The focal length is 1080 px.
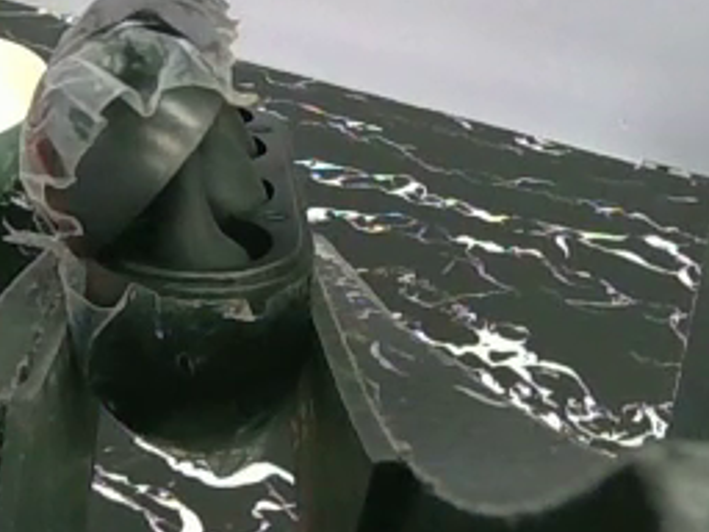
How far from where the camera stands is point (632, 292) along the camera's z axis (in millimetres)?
681

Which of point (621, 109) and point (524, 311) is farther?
point (621, 109)

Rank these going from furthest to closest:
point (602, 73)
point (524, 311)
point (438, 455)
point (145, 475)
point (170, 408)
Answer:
point (602, 73) > point (524, 311) > point (145, 475) > point (170, 408) > point (438, 455)

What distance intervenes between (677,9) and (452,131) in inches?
7.26

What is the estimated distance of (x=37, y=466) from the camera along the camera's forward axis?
0.081 meters

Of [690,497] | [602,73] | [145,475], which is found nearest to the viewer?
[690,497]

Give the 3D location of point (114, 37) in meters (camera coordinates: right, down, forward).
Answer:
(-0.024, -0.023, 0.107)

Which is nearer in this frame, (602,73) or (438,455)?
(438,455)

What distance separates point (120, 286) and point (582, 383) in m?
0.528

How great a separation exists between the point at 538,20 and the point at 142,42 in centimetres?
77.0

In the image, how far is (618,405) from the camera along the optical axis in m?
0.599

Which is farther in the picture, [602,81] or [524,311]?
[602,81]

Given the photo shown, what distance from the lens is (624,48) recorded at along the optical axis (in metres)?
0.834

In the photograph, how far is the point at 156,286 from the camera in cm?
10.2

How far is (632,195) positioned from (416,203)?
0.502 ft

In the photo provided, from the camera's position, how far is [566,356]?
62.6 centimetres

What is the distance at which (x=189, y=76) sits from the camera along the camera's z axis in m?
0.108

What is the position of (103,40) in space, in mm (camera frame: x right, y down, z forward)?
(-25, -23, 106)

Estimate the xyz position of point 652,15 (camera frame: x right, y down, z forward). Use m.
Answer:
(0.218, -0.186, 0.814)

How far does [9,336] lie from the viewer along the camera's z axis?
0.327 feet

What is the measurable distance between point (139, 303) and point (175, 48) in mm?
27

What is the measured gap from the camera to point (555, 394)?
23.61 inches
